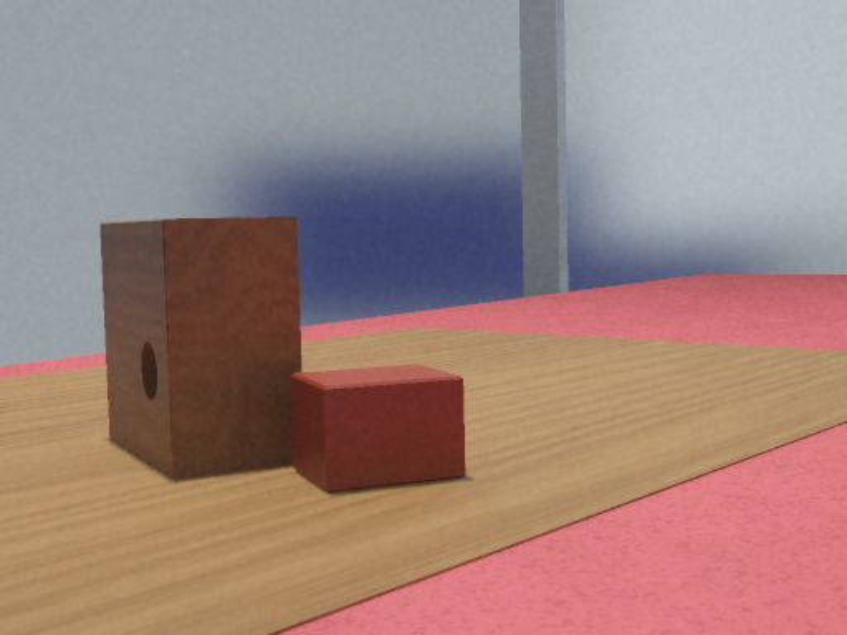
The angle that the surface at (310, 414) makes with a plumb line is 0°.
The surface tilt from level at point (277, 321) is 90°.
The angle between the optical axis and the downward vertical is 85°.
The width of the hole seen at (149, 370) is 0.019 m.
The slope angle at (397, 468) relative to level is 90°.
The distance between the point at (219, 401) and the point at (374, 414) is 0.056 m.
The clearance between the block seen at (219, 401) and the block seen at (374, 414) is 0.010 m.
